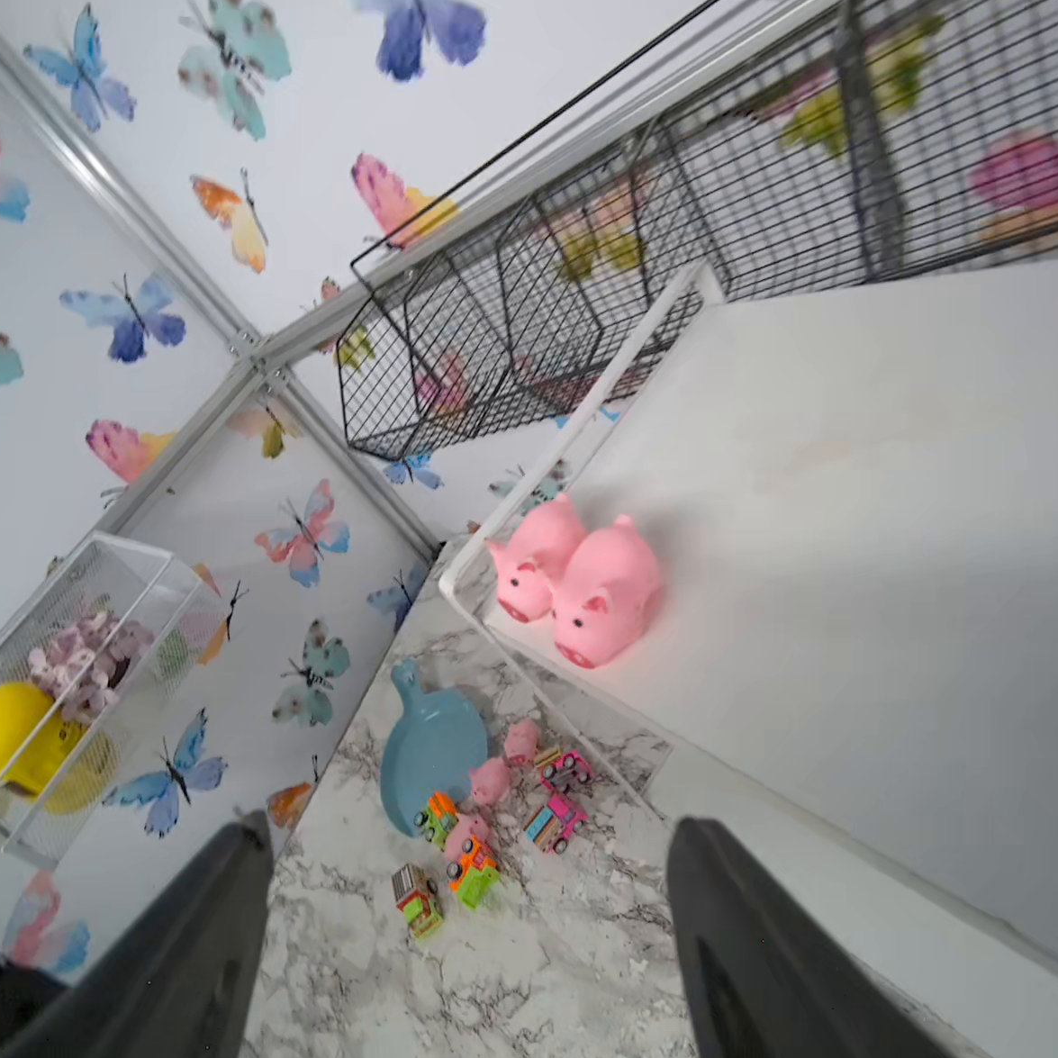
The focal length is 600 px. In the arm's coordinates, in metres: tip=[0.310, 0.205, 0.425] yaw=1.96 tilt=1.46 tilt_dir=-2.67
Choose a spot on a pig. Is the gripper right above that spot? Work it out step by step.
Pig: at (612, 582)
Spot straight below the gripper: (672, 1042)
Gap right in the picture ~ 0.022 m, ignoring height (the point only appears left of the landing spot because of the viewpoint)
Gap up in the picture ~ 0.104 m
Picture right, in the arm's axes = (cos(yaw), sin(yaw)) = (cos(1.96), sin(1.96)) = (-0.379, 0.925)
Picture up, in the arm's axes = (-sin(yaw), cos(yaw)) = (-0.925, -0.379)
Move = gap right * picture right + gap up * picture up = 0.022 * (-0.379, 0.925) + 0.104 * (-0.925, -0.379) = (-0.105, -0.019) m
Target = tip + move = (0.310, 0.205) + (-0.105, -0.019) = (0.205, 0.186) m
Length of the move = sqrt((-0.105)**2 + (-0.019)**2) = 0.107 m
Lined up (within 0.02 m)? 0.107 >= 0.02, so no
